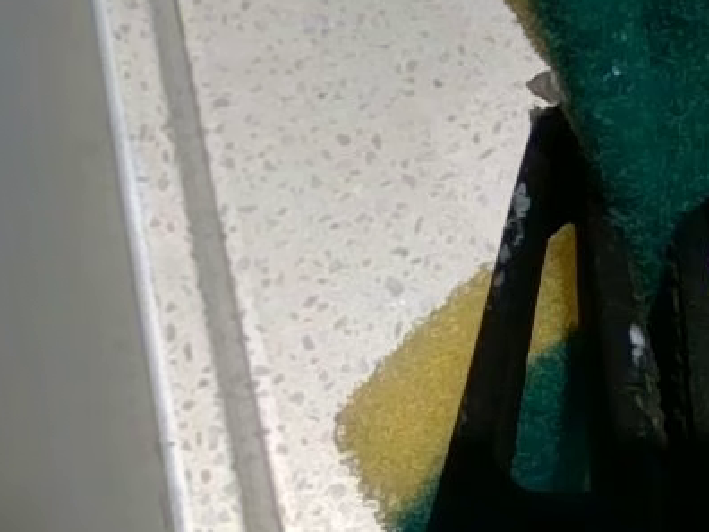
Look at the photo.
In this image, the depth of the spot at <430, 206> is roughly 34.3 cm.
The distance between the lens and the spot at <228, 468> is 31.0 cm.
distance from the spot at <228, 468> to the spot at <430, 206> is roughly 9.3 cm
